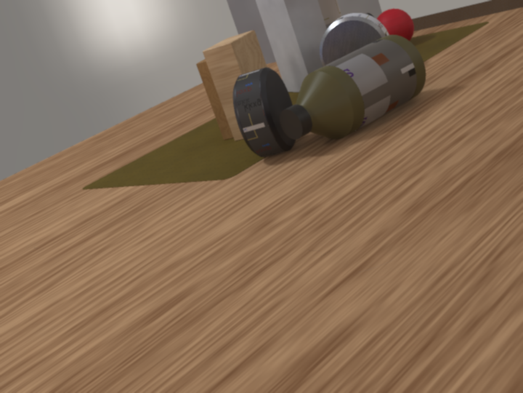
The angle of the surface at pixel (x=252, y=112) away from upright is 16°.
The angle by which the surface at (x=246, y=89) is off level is 41°.
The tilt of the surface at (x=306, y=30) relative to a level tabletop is 90°.
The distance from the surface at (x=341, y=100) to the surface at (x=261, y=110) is 76 mm.
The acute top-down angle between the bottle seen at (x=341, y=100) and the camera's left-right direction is 40°.
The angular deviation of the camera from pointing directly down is 74°.
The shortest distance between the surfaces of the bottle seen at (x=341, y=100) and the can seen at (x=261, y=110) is 7 mm.
